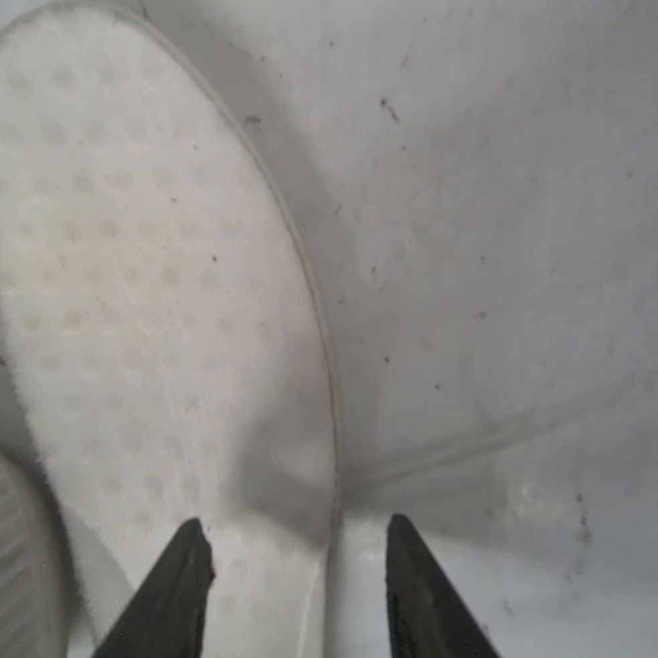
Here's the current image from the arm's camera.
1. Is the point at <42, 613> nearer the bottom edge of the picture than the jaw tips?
yes
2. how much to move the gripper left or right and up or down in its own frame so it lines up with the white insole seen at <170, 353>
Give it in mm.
left by 28 millimeters, then up by 31 millimeters
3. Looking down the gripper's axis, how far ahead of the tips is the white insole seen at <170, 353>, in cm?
~2.0 centimeters
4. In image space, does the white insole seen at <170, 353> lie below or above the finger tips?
above
